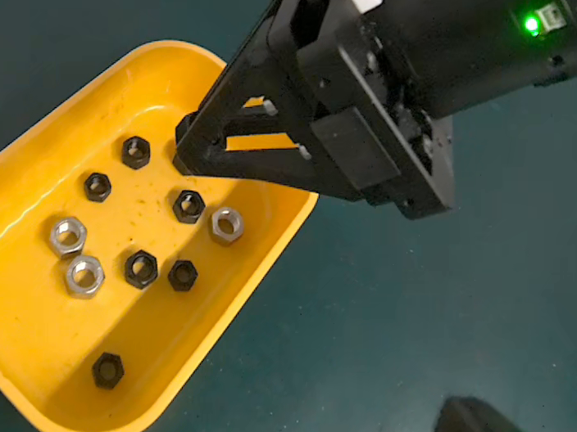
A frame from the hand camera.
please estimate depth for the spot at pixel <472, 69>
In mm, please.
It's about 180 mm away.

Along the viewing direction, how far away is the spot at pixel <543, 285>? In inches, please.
19.7 in or so.

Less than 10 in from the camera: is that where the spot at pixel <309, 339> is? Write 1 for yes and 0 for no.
0

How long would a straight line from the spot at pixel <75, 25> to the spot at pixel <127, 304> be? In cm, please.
Approximately 23.2 cm.

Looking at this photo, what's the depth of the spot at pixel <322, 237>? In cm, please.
It's about 44.3 cm away.

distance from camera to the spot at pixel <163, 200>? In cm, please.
About 40.2 cm.

